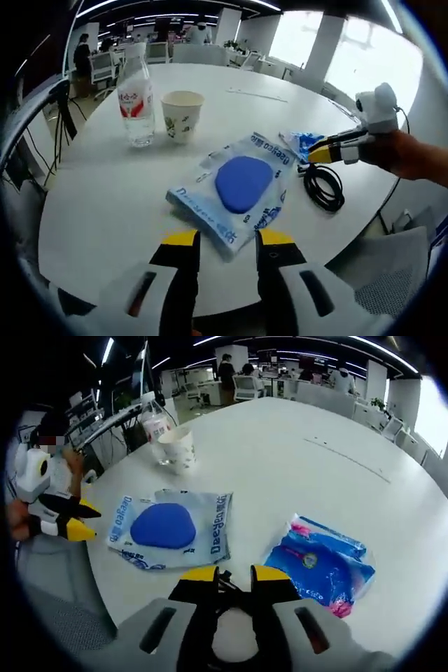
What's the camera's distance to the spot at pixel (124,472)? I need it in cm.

33.3 cm

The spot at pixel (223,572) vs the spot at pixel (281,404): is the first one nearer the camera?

yes

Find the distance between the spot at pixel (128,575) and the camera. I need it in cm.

15.1 cm

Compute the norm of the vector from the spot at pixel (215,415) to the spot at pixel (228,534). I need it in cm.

54.3 cm

